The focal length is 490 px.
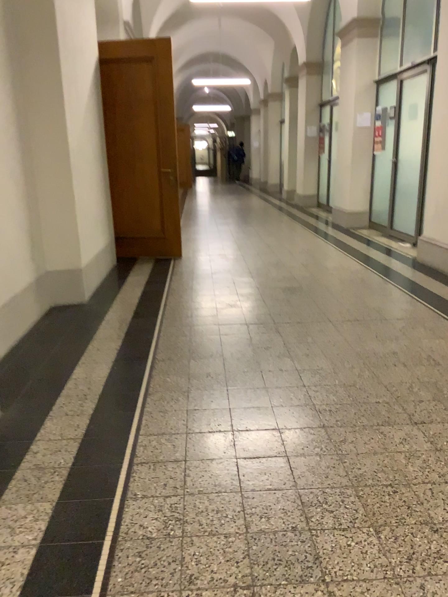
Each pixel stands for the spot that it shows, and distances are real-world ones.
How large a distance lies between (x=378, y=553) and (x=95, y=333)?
2291 millimetres

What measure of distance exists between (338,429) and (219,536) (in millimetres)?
784

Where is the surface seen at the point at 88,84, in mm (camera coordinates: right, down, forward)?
(-1232, -1908, 4535)

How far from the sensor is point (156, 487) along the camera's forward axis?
69.0 inches

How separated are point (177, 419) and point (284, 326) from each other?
1322mm

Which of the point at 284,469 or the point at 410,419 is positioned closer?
the point at 284,469

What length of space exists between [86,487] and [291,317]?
2065mm

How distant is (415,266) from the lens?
472cm

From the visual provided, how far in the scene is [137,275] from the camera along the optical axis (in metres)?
4.81

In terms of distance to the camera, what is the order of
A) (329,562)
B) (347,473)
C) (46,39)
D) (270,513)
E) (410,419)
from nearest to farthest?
1. (329,562)
2. (270,513)
3. (347,473)
4. (410,419)
5. (46,39)

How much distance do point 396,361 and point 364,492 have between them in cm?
119

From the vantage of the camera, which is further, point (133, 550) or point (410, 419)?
point (410, 419)

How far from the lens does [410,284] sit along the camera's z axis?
4211 mm

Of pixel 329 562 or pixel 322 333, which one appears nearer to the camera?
pixel 329 562

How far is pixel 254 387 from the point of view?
8.23 feet

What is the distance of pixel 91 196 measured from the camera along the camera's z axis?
4.64 metres

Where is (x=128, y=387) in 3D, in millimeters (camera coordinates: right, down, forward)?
(-484, 487, 2531)

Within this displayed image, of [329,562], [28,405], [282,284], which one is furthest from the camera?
[282,284]

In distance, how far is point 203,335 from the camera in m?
3.21

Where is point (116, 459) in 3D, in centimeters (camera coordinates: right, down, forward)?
(-41, 65, 192)

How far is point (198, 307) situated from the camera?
12.3 ft

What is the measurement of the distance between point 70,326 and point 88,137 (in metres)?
2.06

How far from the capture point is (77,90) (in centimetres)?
422
